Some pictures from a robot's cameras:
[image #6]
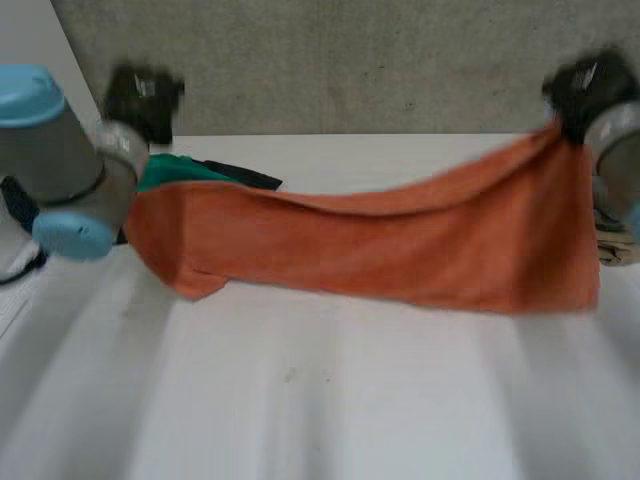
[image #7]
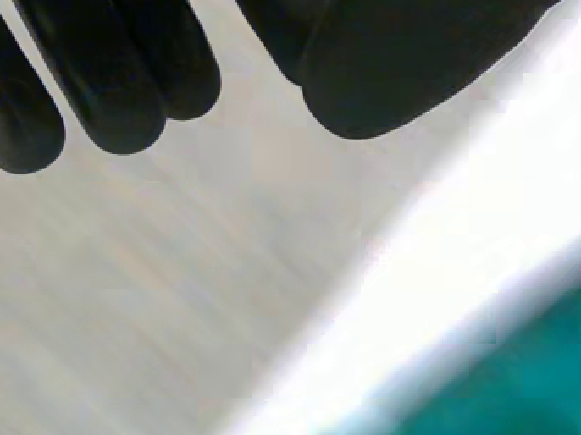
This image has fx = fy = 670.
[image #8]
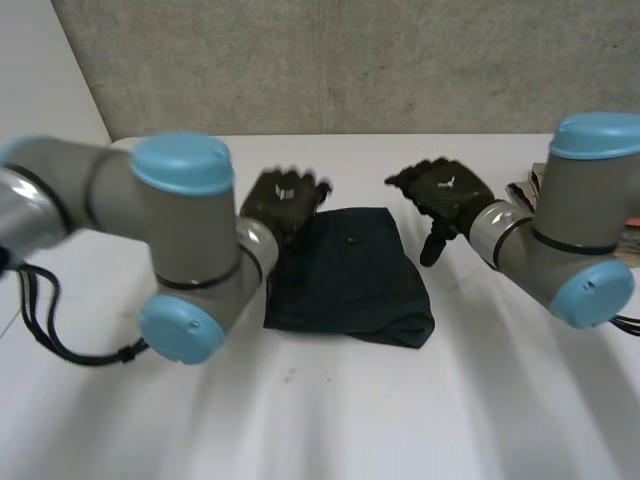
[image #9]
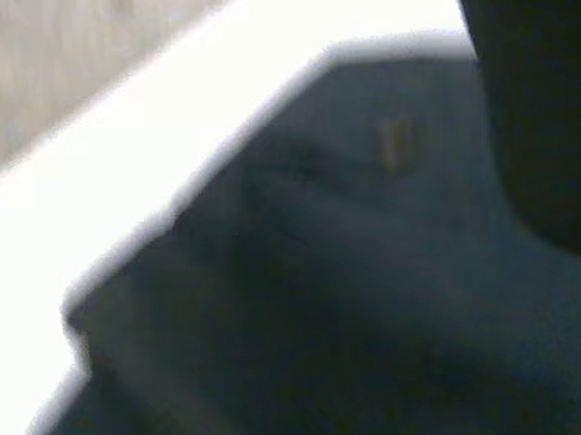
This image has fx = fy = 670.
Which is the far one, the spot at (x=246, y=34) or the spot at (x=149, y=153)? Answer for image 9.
The spot at (x=246, y=34).
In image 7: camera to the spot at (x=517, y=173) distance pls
21.2 inches.
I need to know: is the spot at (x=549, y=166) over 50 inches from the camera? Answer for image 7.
No.
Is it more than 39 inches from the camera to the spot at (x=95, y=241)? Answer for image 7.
No.
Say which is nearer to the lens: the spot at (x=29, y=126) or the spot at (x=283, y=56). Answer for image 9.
The spot at (x=283, y=56).
